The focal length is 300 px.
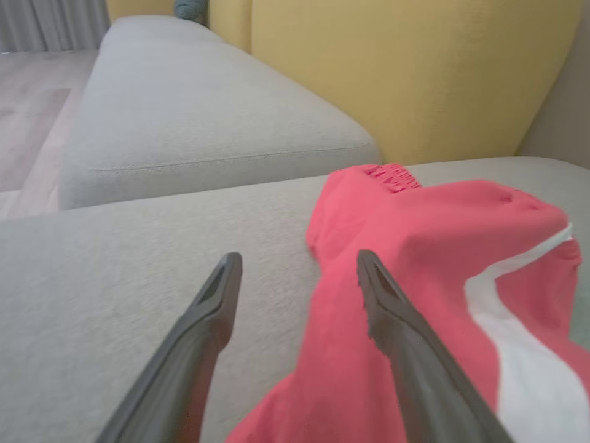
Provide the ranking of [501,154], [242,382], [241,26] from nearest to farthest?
[242,382], [501,154], [241,26]

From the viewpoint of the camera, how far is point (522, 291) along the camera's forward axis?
178mm

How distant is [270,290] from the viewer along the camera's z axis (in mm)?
200

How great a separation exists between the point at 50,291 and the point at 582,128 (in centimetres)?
84.2

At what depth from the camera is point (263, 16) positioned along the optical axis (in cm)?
117.1

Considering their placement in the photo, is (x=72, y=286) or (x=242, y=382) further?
(x=72, y=286)

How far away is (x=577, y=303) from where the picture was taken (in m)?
0.212

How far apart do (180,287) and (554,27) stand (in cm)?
71.0

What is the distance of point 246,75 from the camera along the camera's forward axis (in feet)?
2.560

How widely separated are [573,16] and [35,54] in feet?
11.848

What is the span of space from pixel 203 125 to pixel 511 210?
1.496ft

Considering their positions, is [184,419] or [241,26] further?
[241,26]

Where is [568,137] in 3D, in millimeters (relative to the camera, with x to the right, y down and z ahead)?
(552, -170, 588)

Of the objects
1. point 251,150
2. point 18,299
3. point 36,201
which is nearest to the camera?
point 18,299

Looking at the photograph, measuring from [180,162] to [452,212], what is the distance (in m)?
0.400

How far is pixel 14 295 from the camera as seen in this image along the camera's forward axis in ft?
0.606

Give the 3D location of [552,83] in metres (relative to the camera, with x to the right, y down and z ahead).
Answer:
(0.515, -0.276, 0.586)

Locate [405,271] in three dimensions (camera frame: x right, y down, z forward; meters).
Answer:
(0.044, 0.020, 0.118)

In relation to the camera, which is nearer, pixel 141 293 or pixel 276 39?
pixel 141 293

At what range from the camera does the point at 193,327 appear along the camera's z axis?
73mm

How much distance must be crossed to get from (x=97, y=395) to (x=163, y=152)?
37.3 cm

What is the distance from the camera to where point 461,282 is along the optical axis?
0.139 metres

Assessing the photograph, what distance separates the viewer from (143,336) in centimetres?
16.6
